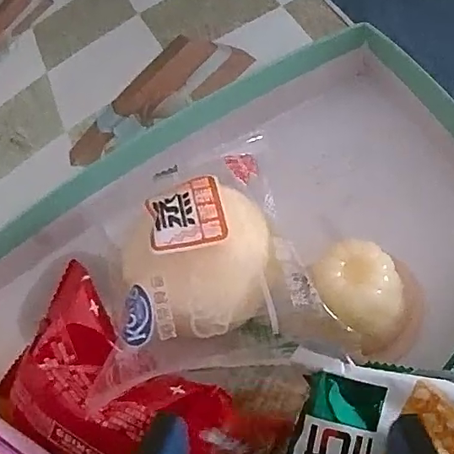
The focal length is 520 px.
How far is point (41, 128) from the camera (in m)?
0.255
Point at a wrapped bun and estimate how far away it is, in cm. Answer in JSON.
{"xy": [202, 253], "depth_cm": 15.8}
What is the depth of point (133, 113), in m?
0.245
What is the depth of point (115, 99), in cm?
25.1
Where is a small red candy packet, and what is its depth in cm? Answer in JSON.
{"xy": [222, 440], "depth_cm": 15.6}
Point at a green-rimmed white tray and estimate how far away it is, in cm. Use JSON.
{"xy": [435, 97], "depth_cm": 19.1}
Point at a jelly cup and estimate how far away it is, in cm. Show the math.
Pixel: (365, 285)
Edge pixels: (333, 318), (400, 267)
Size in the image = sqrt((400 - 333)**2 + (318 - 267)**2) = 84 px
Real size ~ 2.7 cm
Depth = focal length * real size / size in the image = 520 * 2.7 / 84 = 16.7 cm
